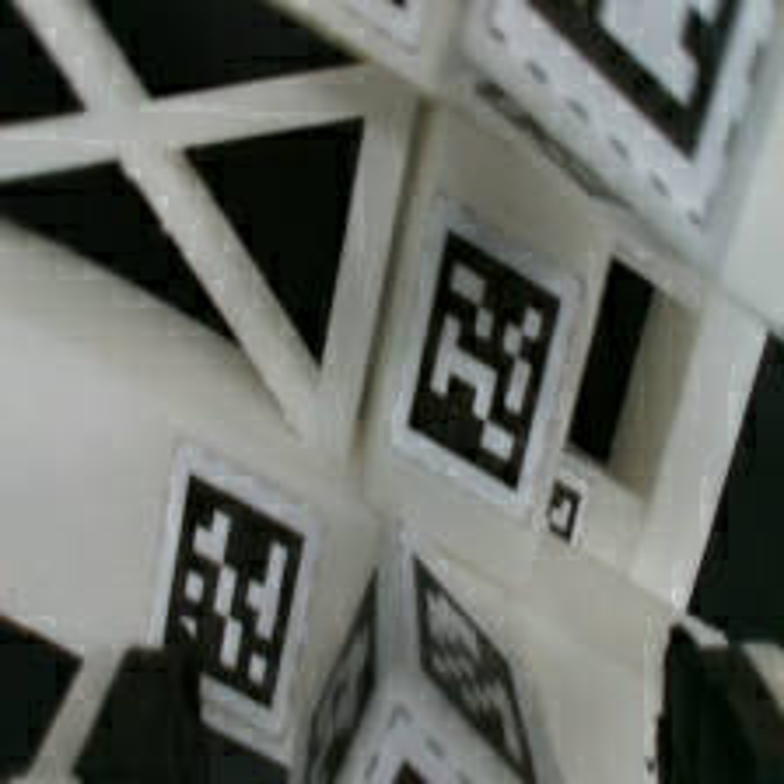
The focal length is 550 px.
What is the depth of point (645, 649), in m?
0.11
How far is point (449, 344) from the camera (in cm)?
9.3
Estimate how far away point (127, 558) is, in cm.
9.6
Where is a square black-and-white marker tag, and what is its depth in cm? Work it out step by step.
Pixel: (239, 558)
Opposite edges: (159, 577), (307, 603)
Span in the image = √((307 - 159)² + (603 - 577)²) = 150 px
Physical span ≈ 2.6 cm
Distance from the camera = focal length × physical span / span in the image = 550 × 2.6 / 150 = 9.5 cm
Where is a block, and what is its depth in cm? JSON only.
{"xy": [418, 691], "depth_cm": 6.9}
